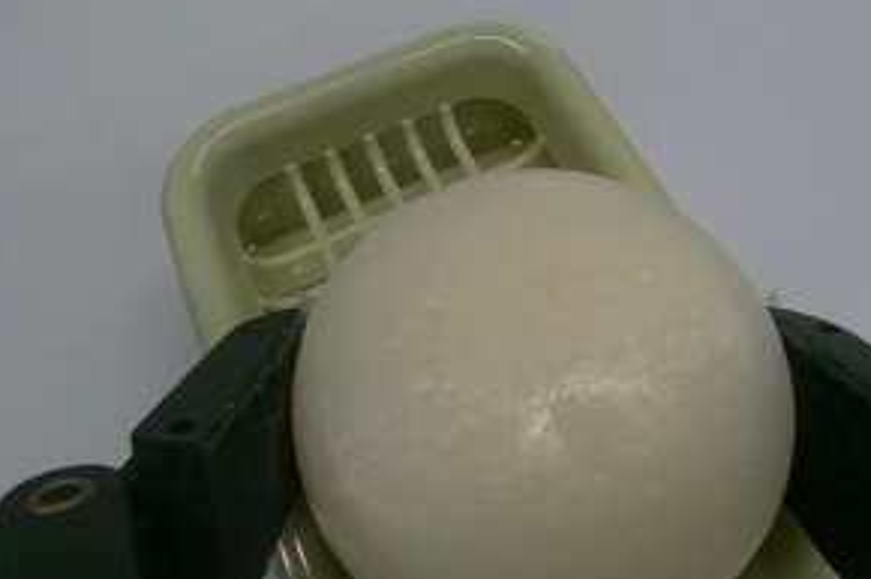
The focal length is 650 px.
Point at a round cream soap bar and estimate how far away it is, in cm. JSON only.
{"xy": [545, 397], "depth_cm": 7.1}
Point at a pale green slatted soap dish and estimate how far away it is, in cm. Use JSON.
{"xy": [473, 103], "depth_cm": 13.9}
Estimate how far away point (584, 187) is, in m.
0.085
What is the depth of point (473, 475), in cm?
6.9
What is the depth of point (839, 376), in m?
0.077
